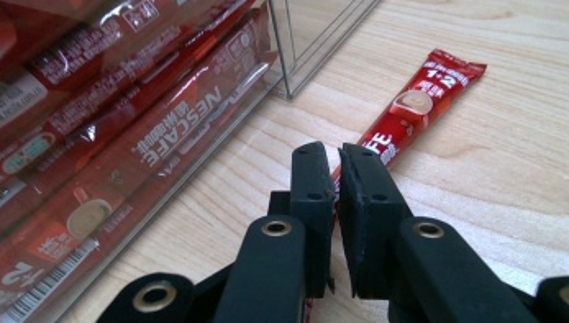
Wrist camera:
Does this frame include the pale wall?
no

Point to the loose sachet.
(418, 105)

